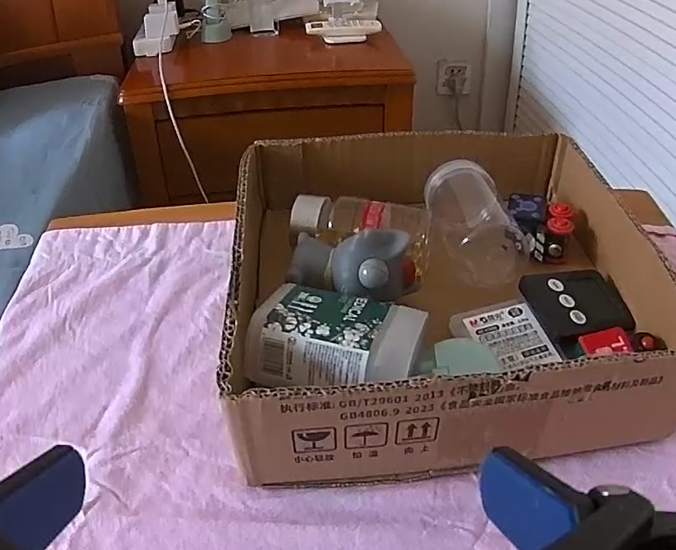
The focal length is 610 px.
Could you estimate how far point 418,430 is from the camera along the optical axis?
0.909 feet

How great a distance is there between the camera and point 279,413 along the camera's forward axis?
0.260m

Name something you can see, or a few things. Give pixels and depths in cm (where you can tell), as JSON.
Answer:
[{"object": "pink cloth", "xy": [127, 347], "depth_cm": 38.2}, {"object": "clear glossy plastic jar", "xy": [471, 216]}, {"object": "green-labelled bottle", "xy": [332, 335], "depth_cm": 29.3}]

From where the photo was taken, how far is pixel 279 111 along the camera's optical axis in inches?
37.57

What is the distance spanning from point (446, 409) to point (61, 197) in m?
0.620

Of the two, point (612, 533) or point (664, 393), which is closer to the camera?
point (612, 533)

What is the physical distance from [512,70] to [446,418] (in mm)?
1254

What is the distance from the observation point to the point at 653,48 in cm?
78.7

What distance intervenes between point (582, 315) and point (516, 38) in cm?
112.1

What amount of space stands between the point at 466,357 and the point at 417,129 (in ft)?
3.957

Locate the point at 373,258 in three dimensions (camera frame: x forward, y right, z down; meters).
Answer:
(0.339, 0.020, -0.009)

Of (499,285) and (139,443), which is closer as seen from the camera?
(139,443)

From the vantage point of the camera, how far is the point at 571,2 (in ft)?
3.348

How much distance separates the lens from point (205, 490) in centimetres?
30.1

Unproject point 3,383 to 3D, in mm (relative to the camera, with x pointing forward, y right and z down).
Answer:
(356, -220, 70)

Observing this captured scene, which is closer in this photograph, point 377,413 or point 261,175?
point 377,413

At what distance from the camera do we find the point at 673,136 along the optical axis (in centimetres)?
77.8

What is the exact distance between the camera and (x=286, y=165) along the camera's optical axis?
0.454 metres
